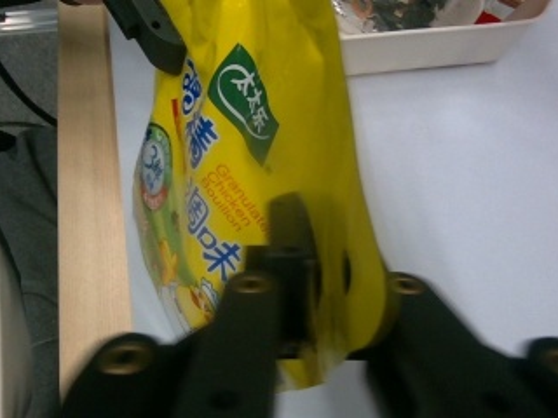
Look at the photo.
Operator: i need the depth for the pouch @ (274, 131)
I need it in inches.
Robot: Approximately 3.8 inches
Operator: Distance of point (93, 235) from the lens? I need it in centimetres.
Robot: Approximately 26.3 centimetres
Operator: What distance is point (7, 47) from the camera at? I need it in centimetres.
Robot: Approximately 112.8 centimetres
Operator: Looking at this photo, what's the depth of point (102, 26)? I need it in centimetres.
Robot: Approximately 33.5 centimetres
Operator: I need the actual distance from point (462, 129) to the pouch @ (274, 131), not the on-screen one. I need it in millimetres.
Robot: Approximately 250 millimetres
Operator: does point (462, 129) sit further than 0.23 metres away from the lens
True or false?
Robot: True
